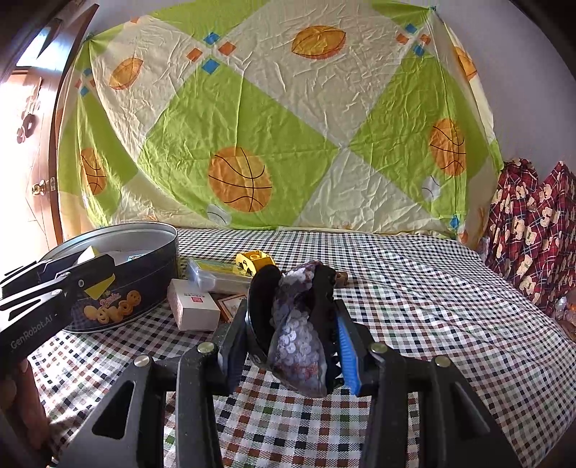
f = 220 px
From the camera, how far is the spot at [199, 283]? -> Around 229 mm.
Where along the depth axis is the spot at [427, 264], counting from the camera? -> Around 379 mm.
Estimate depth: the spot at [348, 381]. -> Around 72 mm.
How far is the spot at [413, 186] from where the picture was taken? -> Around 486 mm.
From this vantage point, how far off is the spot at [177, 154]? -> Around 466 mm.
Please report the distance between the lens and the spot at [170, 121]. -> Around 430 mm.
